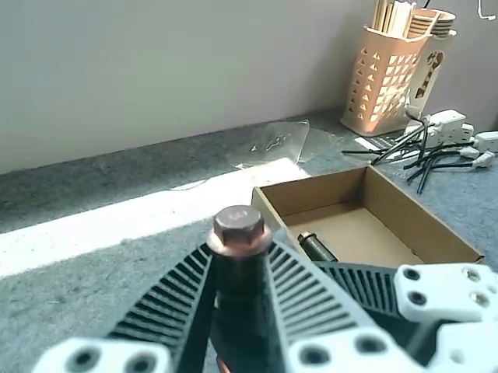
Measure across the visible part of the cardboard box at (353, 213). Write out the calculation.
Actual span ≈ 18.7 cm
Edges: (252, 202), (446, 224)
Apparent span = √((446 − 252)² + (224 − 202)²) = 195 px
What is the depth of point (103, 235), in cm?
35.6
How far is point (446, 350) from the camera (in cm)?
10.1
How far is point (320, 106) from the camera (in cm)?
65.9
